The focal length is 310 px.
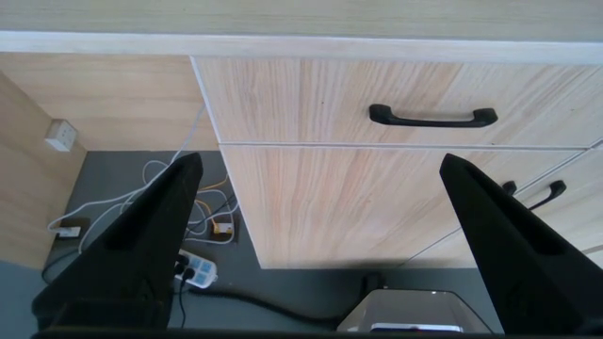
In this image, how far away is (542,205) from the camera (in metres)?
0.55

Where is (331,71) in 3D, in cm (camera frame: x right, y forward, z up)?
(2.4, 26.5, 8.5)

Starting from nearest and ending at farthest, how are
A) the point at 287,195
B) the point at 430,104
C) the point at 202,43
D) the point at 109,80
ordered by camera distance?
the point at 202,43
the point at 430,104
the point at 287,195
the point at 109,80

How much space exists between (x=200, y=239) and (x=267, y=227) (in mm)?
498

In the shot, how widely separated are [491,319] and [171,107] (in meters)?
1.20

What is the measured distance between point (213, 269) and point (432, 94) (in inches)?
34.10

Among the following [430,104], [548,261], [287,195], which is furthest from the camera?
[287,195]

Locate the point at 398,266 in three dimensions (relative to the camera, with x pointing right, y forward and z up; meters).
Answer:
(0.295, 0.986, -0.289)

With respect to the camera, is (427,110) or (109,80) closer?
(427,110)

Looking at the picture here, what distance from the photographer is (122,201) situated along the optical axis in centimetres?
106.2

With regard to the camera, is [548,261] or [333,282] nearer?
[548,261]

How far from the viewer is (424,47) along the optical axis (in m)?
0.24

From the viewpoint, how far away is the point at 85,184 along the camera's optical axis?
3.521 feet

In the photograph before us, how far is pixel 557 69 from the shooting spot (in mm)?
270

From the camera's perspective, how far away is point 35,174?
3.034ft

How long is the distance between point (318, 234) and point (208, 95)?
1.482 ft

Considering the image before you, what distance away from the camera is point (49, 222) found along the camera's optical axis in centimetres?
98.3

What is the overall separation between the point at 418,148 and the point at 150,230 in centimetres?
34.3

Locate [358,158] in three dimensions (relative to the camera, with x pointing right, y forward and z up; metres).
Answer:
(0.069, 0.396, 0.018)

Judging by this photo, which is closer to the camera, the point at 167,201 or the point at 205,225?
the point at 167,201

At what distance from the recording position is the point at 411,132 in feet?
1.14

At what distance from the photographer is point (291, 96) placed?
0.29 m

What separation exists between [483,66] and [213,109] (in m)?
0.24
